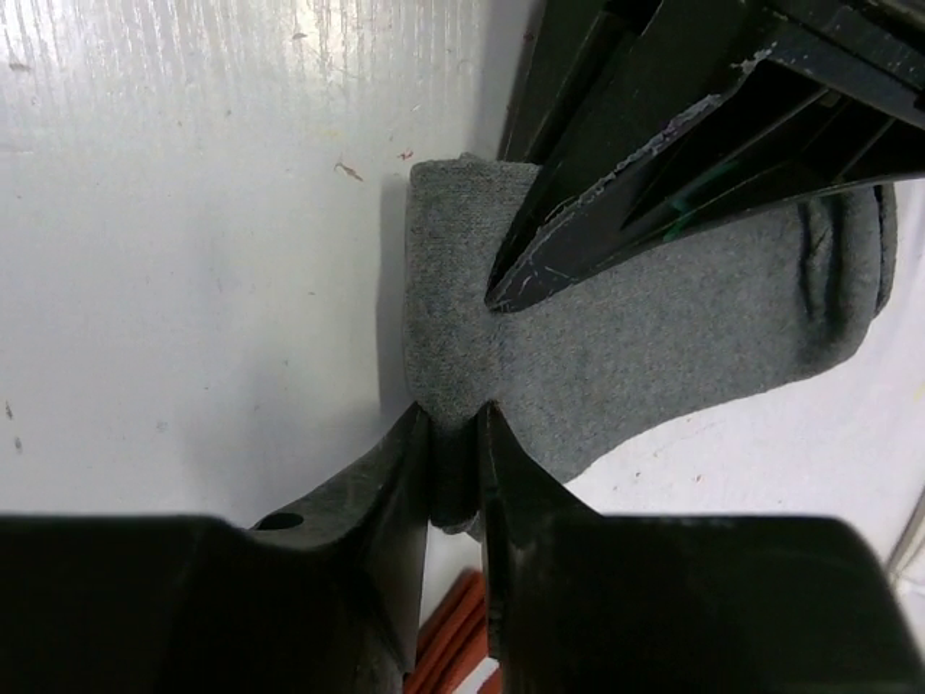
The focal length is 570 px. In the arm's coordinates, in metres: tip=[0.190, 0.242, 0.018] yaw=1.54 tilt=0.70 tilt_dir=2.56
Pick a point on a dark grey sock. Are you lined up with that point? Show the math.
Dark grey sock: pixel (740, 310)
Going straight down, the gripper lands at: (454, 414)
Gap right in the image ≈ 0.107 m
Gap up in the image ≈ 0.016 m
Image right, in the arm's axes = (cos(yaw), sin(yaw)) = (cos(1.54), sin(1.54)) = (0.031, 1.000)
Image up, in the arm's axes = (-sin(yaw), cos(yaw)) = (-1.000, 0.031)
Move = gap right * image right + gap up * image up = 0.107 * (0.031, 1.000) + 0.016 * (-1.000, 0.031) = (-0.013, 0.107) m
Goal = tip + move = (0.190, 0.242) + (-0.013, 0.107) = (0.177, 0.349) m
Distance to move = sqrt((-0.013)^2 + 0.107^2) = 0.108 m
Lined up (within 0.02 m)? 0.108 >= 0.02, so no
